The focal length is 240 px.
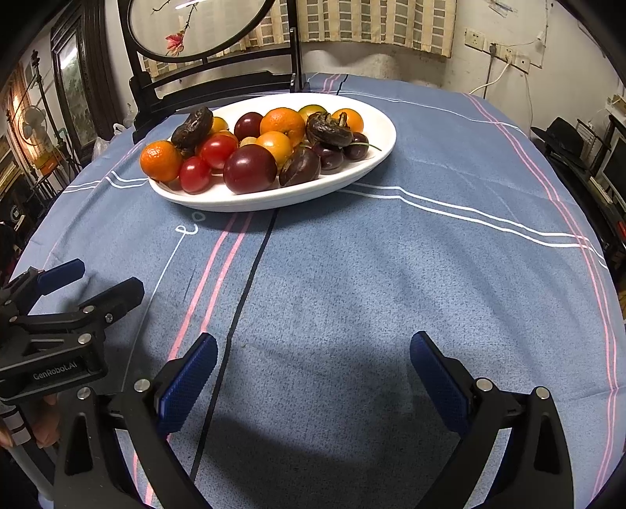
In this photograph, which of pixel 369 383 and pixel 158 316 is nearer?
pixel 369 383

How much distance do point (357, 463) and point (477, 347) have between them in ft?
0.302

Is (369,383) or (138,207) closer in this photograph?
(369,383)

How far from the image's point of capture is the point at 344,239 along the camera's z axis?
0.162 metres

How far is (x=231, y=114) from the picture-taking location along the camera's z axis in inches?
10.74

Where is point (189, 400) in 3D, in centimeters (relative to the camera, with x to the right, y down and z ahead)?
(-4.8, 5.1, 7.3)

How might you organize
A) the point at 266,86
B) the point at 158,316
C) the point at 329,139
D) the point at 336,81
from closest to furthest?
the point at 158,316
the point at 329,139
the point at 266,86
the point at 336,81

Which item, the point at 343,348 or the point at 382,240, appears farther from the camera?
the point at 382,240

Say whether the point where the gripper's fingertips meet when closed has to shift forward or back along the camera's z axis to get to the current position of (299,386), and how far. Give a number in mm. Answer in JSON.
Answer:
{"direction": "back", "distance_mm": 19}

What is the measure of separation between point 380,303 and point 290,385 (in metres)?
0.067

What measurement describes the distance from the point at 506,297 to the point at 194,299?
8.31 inches

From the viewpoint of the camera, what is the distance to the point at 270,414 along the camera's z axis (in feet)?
0.333

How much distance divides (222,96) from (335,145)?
1.102ft

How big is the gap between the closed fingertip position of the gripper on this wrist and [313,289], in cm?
2.6

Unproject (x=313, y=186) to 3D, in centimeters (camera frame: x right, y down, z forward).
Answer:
(0.0, -5.0, 14.3)

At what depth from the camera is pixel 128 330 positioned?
12.8 centimetres

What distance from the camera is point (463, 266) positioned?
0.475 feet

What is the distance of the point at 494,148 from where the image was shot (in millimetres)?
246

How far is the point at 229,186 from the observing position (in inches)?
6.49

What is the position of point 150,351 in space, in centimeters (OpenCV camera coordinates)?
(-10.4, 5.3, 12.1)

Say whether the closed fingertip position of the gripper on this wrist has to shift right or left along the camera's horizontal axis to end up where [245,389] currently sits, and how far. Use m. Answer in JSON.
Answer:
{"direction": "left", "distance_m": 0.036}

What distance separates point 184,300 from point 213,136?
0.457ft

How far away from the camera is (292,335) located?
126 mm

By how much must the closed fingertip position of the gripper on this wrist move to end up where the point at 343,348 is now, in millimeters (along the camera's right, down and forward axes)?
(14, 6, -9)

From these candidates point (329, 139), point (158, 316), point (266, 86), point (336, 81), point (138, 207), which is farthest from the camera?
point (336, 81)

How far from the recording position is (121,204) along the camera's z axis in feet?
0.695

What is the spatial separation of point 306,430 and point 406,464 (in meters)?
0.054
